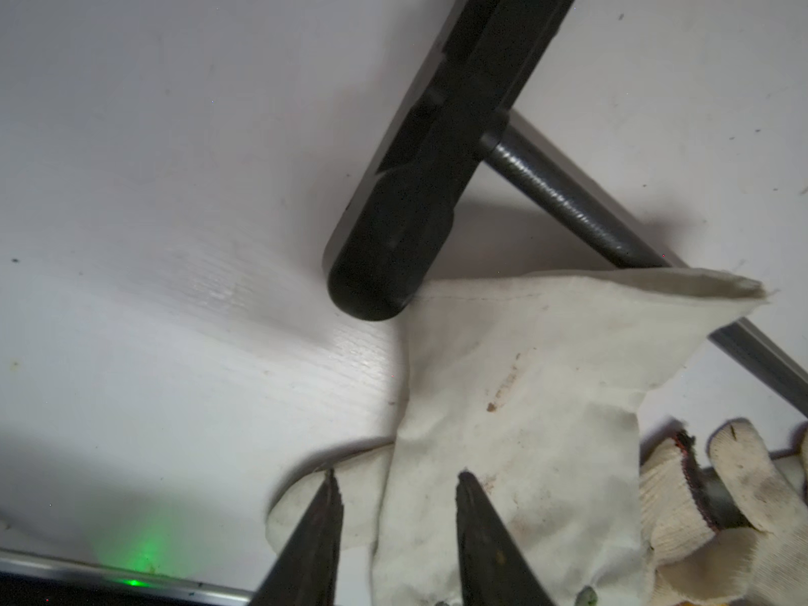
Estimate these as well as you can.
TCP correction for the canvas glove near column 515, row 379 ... right: 0.05 meters, up: 0.00 meters
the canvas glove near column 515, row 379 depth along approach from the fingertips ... 0.04 meters
